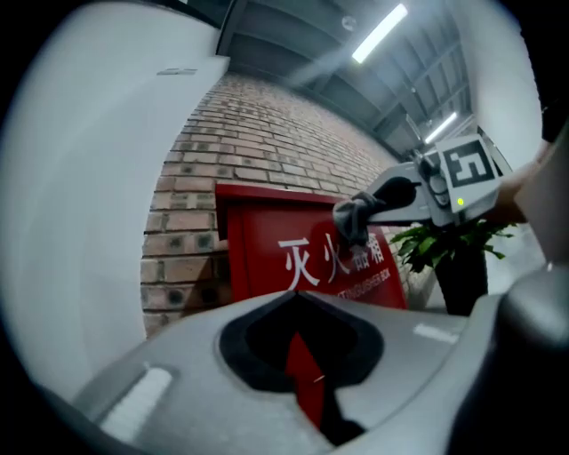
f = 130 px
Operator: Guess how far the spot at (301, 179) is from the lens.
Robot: approximately 54.0 centimetres
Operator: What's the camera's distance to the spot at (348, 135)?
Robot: approximately 125.3 centimetres
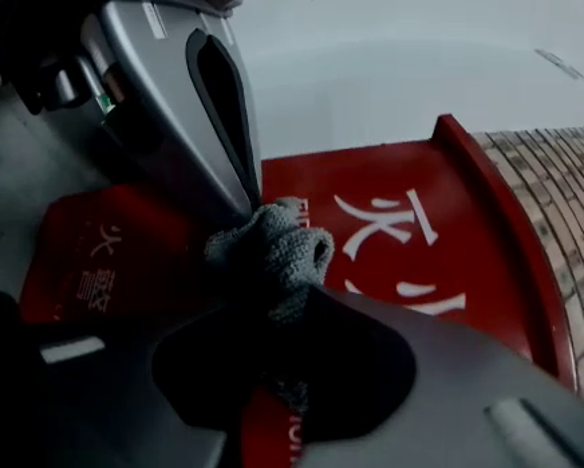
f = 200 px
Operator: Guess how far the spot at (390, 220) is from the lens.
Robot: approximately 12.6 centimetres
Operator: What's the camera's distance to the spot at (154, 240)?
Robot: approximately 15.6 centimetres
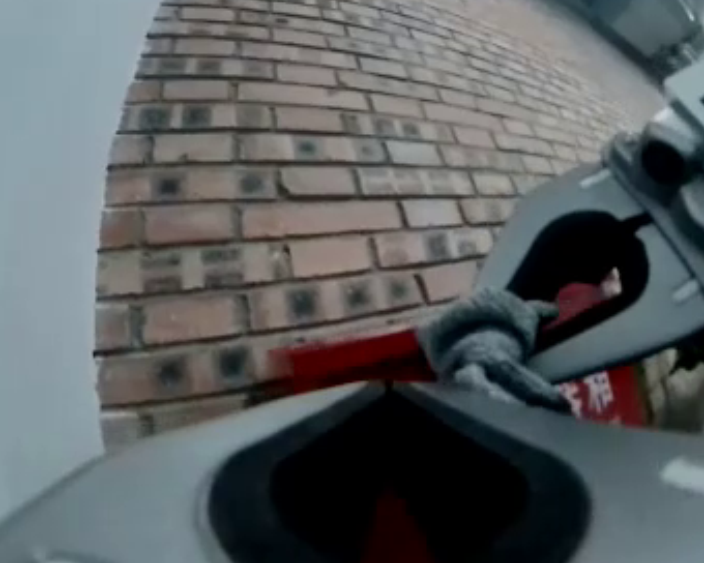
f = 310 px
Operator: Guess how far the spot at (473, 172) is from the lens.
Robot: approximately 55.8 centimetres
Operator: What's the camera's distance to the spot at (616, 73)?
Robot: approximately 135.9 centimetres
